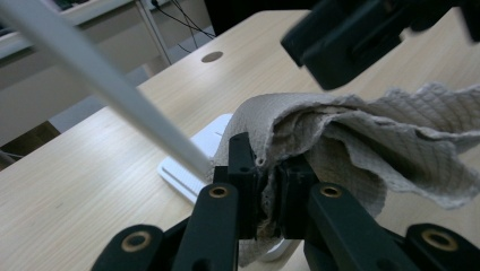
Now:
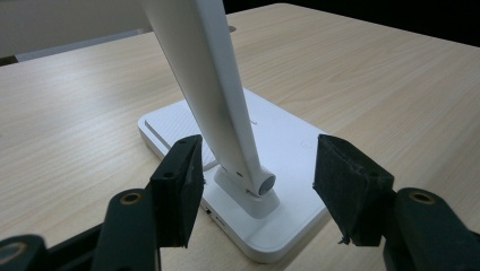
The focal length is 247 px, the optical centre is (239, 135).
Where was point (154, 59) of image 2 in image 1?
[160, 103]
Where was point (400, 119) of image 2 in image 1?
hidden
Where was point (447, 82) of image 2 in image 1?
[422, 56]
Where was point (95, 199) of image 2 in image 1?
hidden
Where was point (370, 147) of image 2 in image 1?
hidden
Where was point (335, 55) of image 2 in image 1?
hidden
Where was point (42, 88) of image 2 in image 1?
[80, 155]
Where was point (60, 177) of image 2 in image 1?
[111, 227]
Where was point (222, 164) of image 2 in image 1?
hidden
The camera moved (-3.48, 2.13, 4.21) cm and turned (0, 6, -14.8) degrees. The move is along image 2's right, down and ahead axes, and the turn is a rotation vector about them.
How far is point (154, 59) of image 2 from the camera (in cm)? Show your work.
Same point in image 1: (160, 103)
Lens distortion: small
Without the rotation = (160, 103) rotated by (0, -6, 14.8) degrees = (142, 79)
Disparity in y = 79 - 59 = 20 px
Pixels from centre = 79 - 135 = -56 px
Depth = (focal length · move down - pixels from centre · move ahead) / disparity = (247 · 2.13 - (-56) · 4.21) / 20 = (526.11 - (-235.76)) / 20 = 761.87 / 20 = 38.1 cm
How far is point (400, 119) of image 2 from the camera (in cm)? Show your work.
Same point in image 1: hidden, so can't triangulate
Depth ≈ 25.3 cm
